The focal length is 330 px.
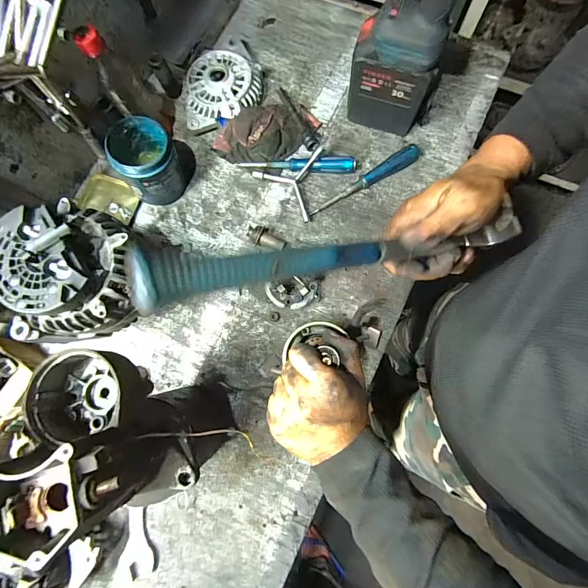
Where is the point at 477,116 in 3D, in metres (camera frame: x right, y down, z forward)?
(0.312, -0.302, 0.560)

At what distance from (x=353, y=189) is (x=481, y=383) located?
347 millimetres

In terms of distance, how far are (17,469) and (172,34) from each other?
2.231 feet

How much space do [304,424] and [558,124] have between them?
13.58 inches

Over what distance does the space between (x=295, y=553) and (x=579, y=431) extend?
40.6 cm

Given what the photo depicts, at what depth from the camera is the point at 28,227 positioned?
1.156ft

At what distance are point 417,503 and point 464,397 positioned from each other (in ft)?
0.34

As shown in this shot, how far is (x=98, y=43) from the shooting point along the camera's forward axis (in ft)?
1.35

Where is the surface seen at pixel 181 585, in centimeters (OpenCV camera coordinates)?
(-15.5, 40.3, 45.4)

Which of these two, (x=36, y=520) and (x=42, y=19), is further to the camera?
(x=42, y=19)

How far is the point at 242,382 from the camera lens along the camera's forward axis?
1.638 ft

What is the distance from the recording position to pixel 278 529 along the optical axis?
1.510 ft

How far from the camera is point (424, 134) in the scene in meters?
0.56

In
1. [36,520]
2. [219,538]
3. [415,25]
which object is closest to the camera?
[36,520]

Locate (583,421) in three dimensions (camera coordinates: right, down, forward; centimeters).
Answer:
(18.1, 8.0, 20.5)

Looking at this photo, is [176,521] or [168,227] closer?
[176,521]

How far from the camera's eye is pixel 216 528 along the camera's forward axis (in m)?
0.47

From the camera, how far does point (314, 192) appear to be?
547 mm

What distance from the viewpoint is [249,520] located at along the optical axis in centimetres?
46.4

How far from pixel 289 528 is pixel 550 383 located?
0.40 m

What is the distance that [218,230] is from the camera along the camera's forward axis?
21.41 inches

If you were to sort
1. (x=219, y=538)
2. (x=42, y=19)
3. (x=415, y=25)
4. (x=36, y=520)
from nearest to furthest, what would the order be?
(x=36, y=520)
(x=42, y=19)
(x=415, y=25)
(x=219, y=538)

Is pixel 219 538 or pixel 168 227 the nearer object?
pixel 219 538
